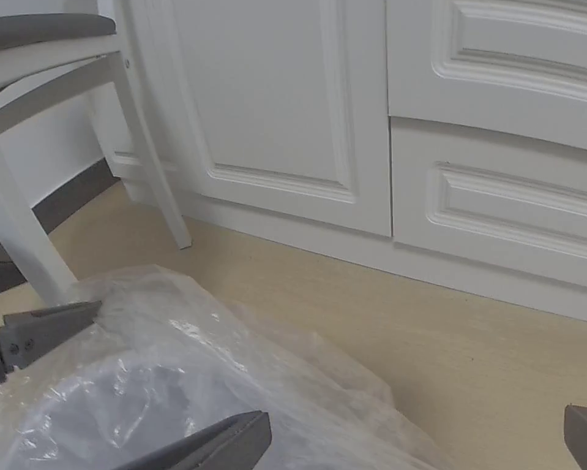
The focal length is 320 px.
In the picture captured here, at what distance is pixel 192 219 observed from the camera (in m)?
0.761

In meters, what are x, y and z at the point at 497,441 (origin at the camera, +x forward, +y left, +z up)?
(0.253, -0.205, -0.229)

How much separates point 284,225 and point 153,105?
1.092ft

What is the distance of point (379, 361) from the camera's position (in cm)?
38.1

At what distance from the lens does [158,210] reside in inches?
33.00

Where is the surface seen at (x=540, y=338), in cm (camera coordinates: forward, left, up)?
(32.6, -32.5, -14.3)

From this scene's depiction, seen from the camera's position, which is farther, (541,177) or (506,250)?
(506,250)

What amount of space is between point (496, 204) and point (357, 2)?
0.878ft

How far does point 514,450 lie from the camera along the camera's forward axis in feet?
0.781

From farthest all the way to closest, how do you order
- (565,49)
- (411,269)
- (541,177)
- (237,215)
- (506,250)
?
(237,215), (411,269), (506,250), (541,177), (565,49)

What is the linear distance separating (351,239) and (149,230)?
1.712 ft

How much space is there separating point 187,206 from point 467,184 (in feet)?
1.963

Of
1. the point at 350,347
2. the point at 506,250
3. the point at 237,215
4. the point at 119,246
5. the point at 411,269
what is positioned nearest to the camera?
the point at 506,250

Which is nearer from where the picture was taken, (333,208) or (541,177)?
(541,177)

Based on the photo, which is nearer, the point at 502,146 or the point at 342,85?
the point at 502,146

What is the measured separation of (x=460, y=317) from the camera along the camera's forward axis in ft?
1.297

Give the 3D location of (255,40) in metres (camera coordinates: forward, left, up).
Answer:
(0.379, 0.060, 0.238)

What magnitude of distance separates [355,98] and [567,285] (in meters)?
0.363

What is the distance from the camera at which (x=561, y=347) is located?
0.998ft

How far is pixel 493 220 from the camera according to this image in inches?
12.82

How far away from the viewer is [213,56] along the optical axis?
434 millimetres

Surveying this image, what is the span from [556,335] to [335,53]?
0.463m

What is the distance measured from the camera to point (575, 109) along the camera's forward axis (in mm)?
196
